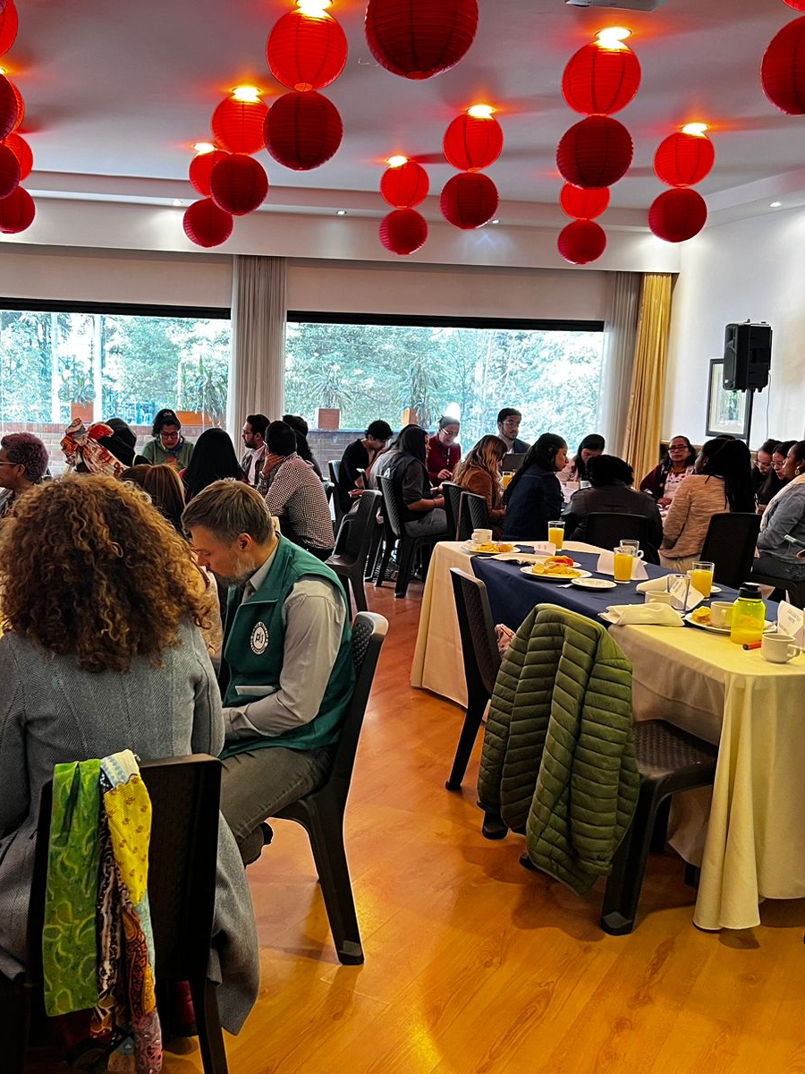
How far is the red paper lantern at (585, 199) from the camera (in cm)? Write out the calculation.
Opposite edges: (559, 202), (609, 202)
Actual size ≈ 35.6 cm
Apparent size = 609 − 559 = 50 px
Focal length ≈ 1030 px
Depth = focal length × actual size / apparent size = 1030 × 35.6 / 50 = 733.4 cm
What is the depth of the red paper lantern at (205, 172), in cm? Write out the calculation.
Opposite edges: (213, 147), (196, 191)
Actual size ≈ 30.3 cm
Apparent size = √((213 − 196)² + (191 − 147)²) = 47 px
Depth = focal length × actual size / apparent size = 1030 × 30.3 / 47 = 664.0 cm
